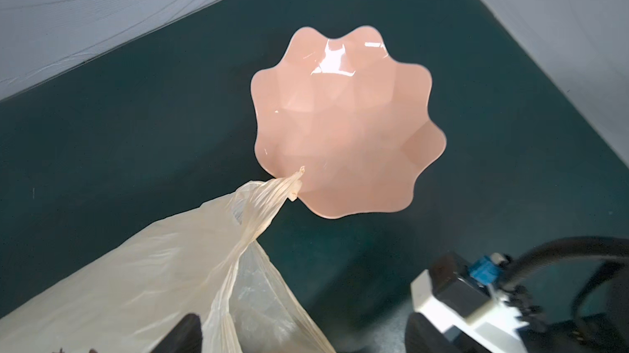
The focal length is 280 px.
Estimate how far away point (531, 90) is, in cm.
47.2
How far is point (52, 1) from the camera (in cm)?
31.6
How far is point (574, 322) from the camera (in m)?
0.209
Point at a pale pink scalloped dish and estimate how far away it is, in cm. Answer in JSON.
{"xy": [341, 102], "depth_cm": 41.0}
